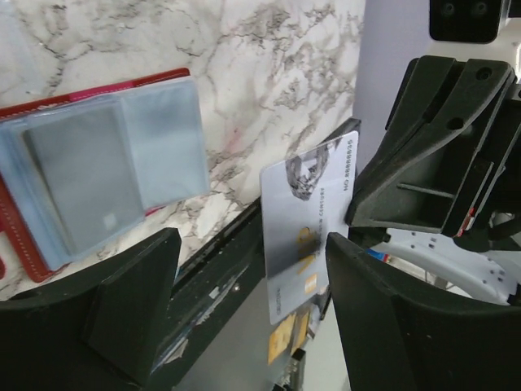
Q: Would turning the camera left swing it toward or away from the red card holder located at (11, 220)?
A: Toward.
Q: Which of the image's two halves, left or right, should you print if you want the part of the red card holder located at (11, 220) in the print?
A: Left.
